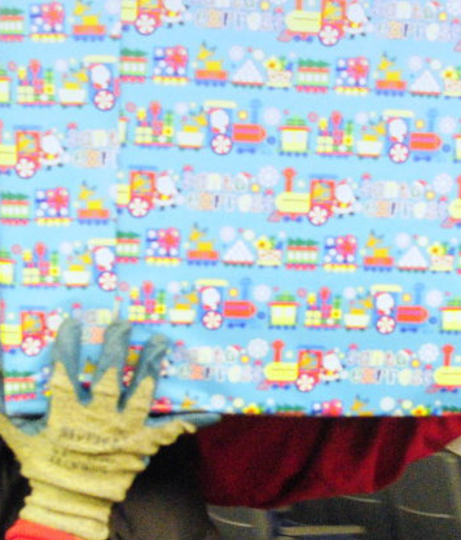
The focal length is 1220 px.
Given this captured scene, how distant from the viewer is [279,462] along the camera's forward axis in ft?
4.50

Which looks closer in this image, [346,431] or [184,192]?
[184,192]

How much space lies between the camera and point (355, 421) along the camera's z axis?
4.48 feet

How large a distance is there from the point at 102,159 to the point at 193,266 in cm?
12

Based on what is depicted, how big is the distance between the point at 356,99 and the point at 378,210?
10 centimetres

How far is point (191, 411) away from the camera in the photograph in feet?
3.53

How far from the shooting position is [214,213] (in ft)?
3.32

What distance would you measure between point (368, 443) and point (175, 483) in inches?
8.5

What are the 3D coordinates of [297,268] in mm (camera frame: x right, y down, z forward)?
(56, -1, 1038)

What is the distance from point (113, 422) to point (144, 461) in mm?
76

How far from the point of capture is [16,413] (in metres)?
1.03

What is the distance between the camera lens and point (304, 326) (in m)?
1.04

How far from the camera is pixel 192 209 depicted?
3.31 ft

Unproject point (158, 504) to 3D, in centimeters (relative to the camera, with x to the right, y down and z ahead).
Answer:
(-8, 24, 127)

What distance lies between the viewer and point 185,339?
3.35 ft

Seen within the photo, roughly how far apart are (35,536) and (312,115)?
1.46ft

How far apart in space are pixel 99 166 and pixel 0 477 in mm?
384

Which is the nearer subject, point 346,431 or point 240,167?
point 240,167

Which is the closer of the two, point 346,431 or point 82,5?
point 82,5

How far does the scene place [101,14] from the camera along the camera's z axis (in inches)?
38.2

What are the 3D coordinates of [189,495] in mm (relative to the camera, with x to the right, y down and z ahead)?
(-45, 243, 1318)
